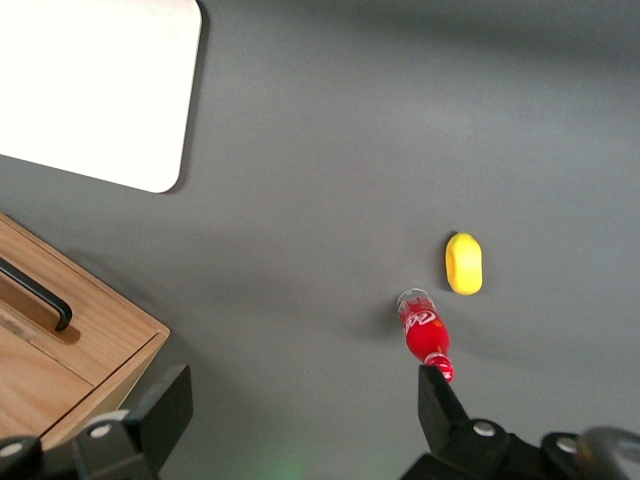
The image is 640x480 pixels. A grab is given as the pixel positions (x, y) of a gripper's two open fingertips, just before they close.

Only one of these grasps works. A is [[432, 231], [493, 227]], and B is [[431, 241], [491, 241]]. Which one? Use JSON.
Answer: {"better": "B", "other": "slips"}

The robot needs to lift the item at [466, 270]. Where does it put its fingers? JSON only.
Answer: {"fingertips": [[439, 264], [482, 259]]}

